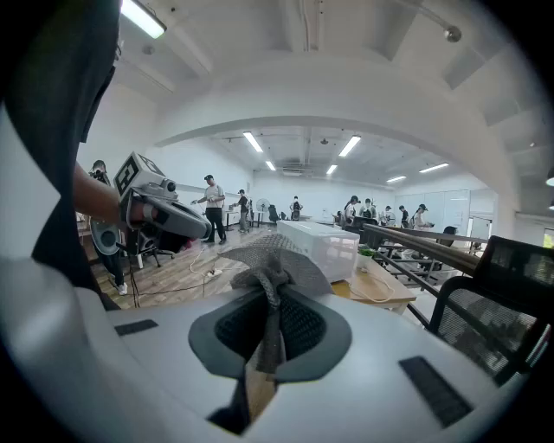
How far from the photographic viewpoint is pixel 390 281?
59.4 cm

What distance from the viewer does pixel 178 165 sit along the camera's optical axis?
255.6 cm

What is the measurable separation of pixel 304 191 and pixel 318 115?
440.0 cm

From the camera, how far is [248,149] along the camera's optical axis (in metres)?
4.49

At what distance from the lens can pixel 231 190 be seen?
16.545 feet

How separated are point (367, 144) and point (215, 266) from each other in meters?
5.43

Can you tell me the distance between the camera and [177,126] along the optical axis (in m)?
1.54

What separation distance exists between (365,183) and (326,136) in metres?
3.04

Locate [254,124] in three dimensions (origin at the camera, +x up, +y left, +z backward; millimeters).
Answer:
(1230, 285, -1459)

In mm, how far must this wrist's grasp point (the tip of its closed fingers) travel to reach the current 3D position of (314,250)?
462

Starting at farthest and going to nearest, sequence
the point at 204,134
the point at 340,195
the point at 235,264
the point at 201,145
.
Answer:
1. the point at 340,195
2. the point at 201,145
3. the point at 235,264
4. the point at 204,134

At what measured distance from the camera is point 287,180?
5594 millimetres

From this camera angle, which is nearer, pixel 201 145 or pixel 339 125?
pixel 339 125

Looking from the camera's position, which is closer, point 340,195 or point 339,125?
point 339,125

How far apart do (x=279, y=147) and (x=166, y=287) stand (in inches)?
204.09

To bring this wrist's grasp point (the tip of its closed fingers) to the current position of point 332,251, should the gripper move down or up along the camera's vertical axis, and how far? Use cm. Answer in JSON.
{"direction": "down", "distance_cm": 9.4}

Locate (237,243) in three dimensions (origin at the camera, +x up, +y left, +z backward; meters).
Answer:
(-0.668, 1.083, -3.482)

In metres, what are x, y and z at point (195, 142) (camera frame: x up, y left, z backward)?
(2.039, 2.162, -2.834)

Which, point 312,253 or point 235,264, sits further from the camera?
point 235,264

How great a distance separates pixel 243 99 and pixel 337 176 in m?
5.01

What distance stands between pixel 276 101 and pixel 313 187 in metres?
4.50

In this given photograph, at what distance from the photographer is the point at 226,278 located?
5.905 ft

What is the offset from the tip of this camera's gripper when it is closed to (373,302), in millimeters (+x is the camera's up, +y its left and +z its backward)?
(-324, -444, -346)

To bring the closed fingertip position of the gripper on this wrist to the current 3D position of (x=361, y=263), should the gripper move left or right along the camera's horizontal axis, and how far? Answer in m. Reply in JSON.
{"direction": "right", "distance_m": 0.576}

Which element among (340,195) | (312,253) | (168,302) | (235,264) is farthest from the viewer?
(340,195)

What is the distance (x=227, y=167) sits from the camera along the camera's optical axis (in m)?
4.49

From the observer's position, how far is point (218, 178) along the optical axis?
4.14 metres
